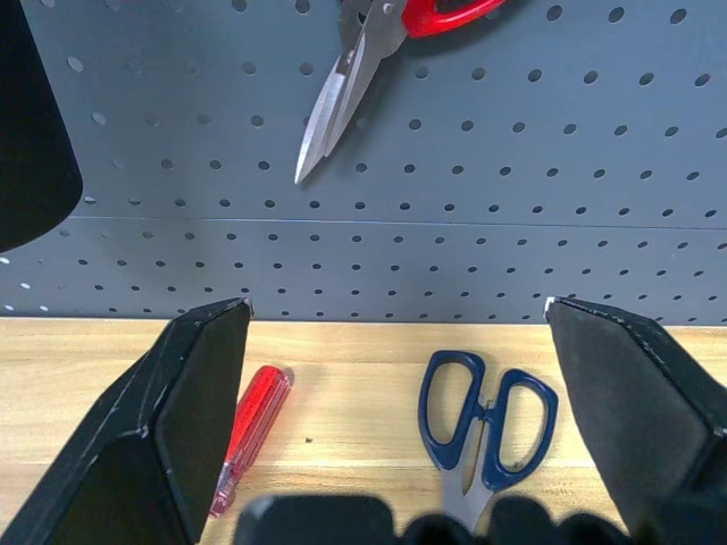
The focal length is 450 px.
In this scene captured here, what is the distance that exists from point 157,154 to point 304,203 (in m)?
0.082

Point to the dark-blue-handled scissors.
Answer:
[486,425]

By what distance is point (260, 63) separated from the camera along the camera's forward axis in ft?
0.646

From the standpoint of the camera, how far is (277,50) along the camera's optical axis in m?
0.193

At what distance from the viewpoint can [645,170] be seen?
0.798ft

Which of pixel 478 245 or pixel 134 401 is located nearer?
pixel 134 401

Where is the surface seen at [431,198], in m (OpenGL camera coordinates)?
(0.038, 0.044, -0.256)

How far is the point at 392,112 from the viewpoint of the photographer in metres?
0.216

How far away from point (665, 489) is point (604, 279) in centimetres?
27.3

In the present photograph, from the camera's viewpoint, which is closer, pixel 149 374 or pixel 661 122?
pixel 149 374

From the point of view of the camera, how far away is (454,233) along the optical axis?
0.276 m

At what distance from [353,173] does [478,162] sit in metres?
0.067

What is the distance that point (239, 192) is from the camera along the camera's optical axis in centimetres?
25.3

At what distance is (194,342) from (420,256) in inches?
8.98

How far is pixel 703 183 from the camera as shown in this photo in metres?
0.249

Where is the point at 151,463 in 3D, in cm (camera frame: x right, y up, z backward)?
(-3.0, -2.6, -6.2)

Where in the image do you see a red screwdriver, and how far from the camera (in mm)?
[251,432], 262 mm

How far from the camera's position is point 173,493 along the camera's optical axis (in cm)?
6.5
